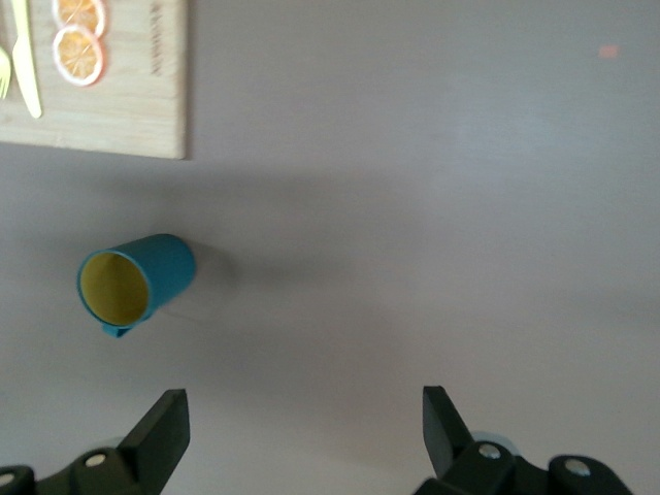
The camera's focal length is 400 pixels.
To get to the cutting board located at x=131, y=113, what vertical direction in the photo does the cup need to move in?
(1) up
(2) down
(1)
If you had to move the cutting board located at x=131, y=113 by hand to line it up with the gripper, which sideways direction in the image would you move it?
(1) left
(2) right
(2)
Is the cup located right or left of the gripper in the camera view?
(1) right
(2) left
(2)
